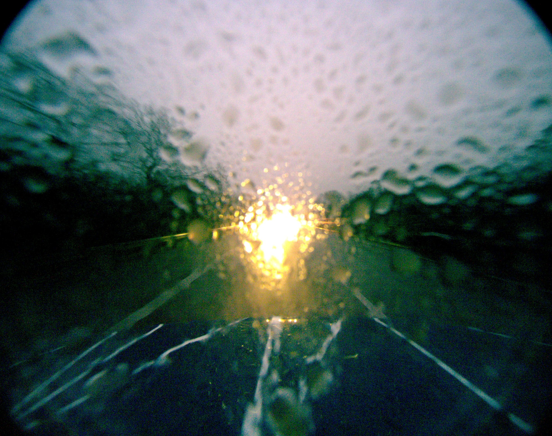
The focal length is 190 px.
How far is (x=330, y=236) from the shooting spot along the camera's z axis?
1632 centimetres

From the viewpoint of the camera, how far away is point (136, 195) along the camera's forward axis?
1469 inches

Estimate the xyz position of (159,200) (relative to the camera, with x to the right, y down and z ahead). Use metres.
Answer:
(-29.43, -4.99, 48.66)

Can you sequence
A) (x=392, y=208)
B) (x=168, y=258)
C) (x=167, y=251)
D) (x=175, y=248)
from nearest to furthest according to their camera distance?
(x=168, y=258), (x=167, y=251), (x=175, y=248), (x=392, y=208)

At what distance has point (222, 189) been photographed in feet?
241

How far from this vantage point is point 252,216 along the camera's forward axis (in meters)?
76.0

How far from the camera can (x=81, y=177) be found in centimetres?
2267

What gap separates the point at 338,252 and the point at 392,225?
255 inches

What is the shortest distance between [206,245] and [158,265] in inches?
226

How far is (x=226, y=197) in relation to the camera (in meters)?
72.4

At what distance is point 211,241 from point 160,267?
804 centimetres

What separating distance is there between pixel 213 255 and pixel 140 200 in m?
41.3

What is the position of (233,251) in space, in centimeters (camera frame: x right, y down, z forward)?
(-228, 168, 1026)

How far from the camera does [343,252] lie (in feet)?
29.3

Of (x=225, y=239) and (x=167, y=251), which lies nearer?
(x=167, y=251)

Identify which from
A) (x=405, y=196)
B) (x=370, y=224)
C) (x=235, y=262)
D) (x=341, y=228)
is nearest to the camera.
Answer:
(x=235, y=262)

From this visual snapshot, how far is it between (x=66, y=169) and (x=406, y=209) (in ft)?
234

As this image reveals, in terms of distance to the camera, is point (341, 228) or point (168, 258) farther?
point (341, 228)

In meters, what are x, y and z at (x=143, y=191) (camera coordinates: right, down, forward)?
(-28.05, -5.94, 40.80)

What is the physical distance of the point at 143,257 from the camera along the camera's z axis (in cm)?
921

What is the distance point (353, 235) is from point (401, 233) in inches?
158

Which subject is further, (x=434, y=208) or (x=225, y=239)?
(x=434, y=208)

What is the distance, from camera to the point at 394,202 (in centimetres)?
6458
